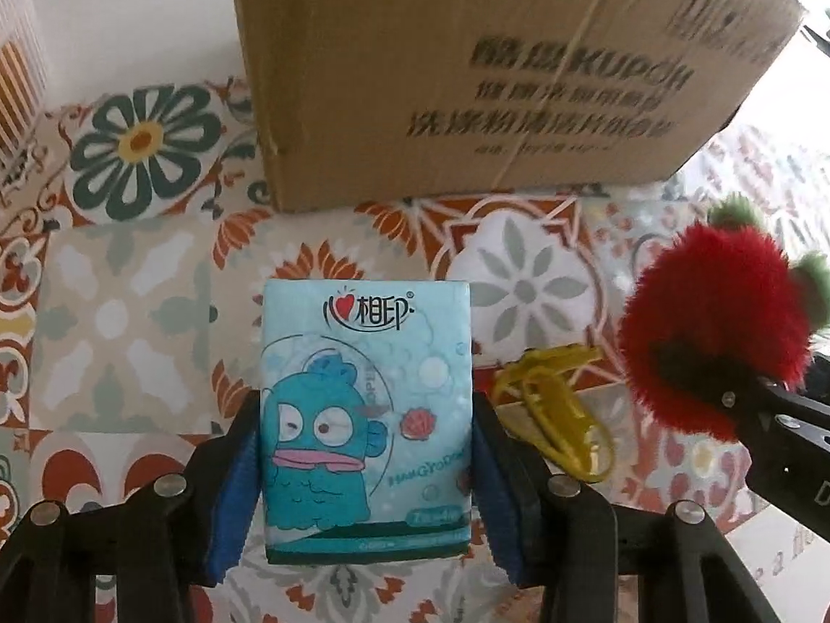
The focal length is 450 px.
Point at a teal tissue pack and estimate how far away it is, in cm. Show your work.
Location: (364, 367)
Edge pixels: (261, 421), (471, 421)
Apparent span = 471 - 261 = 210 px
Actual span ≈ 4.9 cm
Depth = focal length * actual span / apparent span = 450 * 4.9 / 210 = 10.5 cm
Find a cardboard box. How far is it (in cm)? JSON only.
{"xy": [465, 8], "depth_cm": 10.2}
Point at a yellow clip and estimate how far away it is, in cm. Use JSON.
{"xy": [561, 429], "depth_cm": 15.2}
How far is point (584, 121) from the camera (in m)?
0.158
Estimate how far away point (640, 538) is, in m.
0.062
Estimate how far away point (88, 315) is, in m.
0.173
